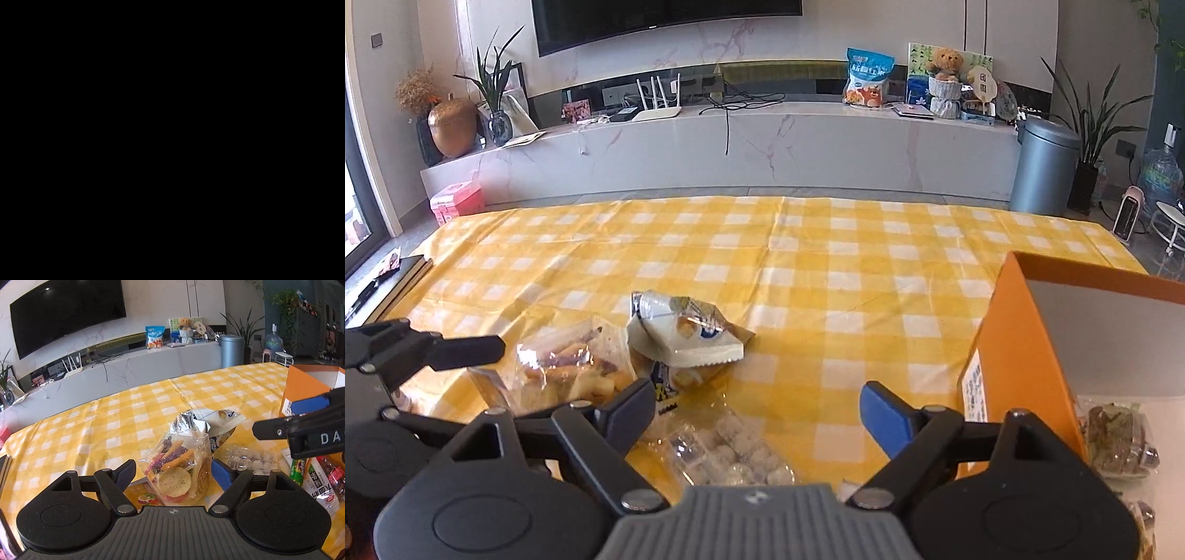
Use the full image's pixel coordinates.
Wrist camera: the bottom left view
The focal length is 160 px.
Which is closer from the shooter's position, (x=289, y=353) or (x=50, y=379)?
(x=50, y=379)

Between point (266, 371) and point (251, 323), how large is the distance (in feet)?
5.63

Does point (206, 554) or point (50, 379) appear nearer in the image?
point (206, 554)

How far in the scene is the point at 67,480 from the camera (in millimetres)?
76

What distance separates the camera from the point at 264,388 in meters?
0.40

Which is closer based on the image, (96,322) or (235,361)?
(96,322)

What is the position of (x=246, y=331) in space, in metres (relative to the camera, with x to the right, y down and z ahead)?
(0.906, -1.159, 1.620)

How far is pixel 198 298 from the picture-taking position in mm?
1372

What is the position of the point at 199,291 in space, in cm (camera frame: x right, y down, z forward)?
(28.9, -148.6, 132.4)

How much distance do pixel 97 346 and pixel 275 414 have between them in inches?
64.93

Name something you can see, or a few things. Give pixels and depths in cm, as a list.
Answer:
- orange box (301, 387): 21.0 cm
- crumpled white-and-blue snack pouch (206, 422): 19.1 cm
- green-wrapped sausage (298, 469): 15.7 cm

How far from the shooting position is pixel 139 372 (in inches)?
55.90

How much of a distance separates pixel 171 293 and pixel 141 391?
151.2 centimetres

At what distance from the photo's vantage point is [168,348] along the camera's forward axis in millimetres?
1445

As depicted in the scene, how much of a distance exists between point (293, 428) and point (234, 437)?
17.6 centimetres

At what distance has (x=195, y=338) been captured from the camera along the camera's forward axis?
1535 millimetres

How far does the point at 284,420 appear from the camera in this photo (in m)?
0.11

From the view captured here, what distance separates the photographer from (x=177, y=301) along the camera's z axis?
1.34m
